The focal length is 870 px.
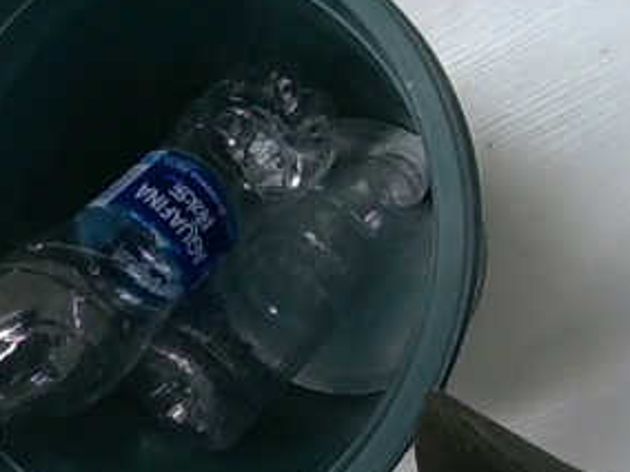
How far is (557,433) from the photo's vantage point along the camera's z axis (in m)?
0.480

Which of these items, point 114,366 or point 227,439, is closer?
point 114,366

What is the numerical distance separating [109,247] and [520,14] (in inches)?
11.06

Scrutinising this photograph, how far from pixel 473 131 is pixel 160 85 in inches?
7.40

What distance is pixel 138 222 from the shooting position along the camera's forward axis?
0.338 m

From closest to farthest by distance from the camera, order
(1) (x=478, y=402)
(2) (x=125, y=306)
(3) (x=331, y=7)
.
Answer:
1. (3) (x=331, y=7)
2. (2) (x=125, y=306)
3. (1) (x=478, y=402)

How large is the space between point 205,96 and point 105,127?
4.9 cm

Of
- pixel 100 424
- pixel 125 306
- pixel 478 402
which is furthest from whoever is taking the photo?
pixel 478 402

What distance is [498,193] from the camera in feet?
1.632

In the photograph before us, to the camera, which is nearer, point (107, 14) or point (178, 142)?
point (107, 14)

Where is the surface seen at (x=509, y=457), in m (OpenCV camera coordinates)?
(0.024, 0.028, 0.113)

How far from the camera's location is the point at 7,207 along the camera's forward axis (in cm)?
37.6

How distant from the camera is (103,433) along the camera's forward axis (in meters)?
0.362

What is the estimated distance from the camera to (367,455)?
260mm

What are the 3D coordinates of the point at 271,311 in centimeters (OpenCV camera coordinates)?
(-2.0, 3.4, 39.3)

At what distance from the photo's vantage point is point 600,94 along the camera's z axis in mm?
484

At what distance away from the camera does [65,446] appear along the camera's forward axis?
0.342 metres

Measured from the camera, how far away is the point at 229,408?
36.6 centimetres

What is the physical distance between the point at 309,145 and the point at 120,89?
89 mm

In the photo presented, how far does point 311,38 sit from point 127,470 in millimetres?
188

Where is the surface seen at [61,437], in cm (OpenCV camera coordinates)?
(-10.5, 8.4, 34.5)
